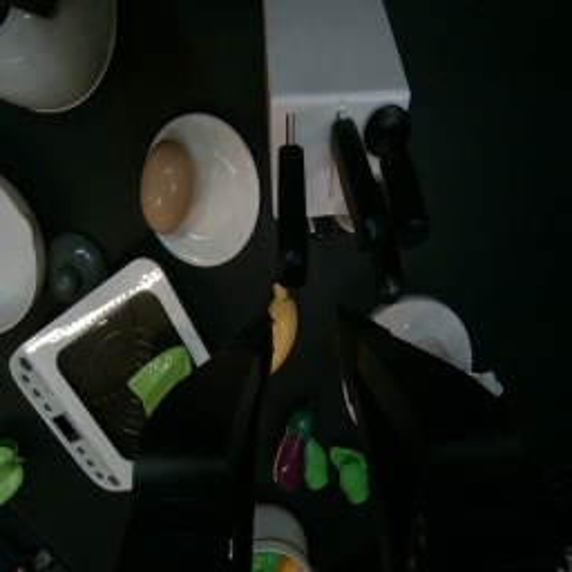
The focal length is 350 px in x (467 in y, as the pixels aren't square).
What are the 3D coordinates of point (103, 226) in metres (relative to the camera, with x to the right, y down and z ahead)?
(-0.167, -0.039, 0.317)

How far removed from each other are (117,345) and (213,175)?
145mm

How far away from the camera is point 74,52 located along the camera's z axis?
0.243 metres

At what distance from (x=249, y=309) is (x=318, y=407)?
118mm

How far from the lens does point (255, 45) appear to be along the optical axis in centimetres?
28.3

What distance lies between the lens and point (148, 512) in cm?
7.0

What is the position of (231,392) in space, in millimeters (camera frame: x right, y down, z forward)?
(-14, 20, 88)

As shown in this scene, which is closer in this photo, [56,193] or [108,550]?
[56,193]

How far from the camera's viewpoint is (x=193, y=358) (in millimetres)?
327

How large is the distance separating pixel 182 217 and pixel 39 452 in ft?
0.918

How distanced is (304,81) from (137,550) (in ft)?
0.472

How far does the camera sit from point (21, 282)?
0.317 metres

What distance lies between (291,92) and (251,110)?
155 mm

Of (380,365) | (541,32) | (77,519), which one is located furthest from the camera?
(77,519)

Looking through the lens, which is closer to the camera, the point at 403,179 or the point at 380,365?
the point at 380,365

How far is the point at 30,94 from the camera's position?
25.4cm

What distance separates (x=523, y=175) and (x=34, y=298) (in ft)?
1.481

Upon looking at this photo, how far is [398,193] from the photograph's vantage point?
0.460ft

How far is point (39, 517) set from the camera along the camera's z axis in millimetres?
413

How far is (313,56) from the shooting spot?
0.165m

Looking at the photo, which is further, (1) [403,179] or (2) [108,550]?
(2) [108,550]

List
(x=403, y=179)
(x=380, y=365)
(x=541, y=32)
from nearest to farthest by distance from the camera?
(x=380, y=365) → (x=403, y=179) → (x=541, y=32)

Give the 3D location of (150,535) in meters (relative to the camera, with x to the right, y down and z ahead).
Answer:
(-0.027, 0.037, 0.068)
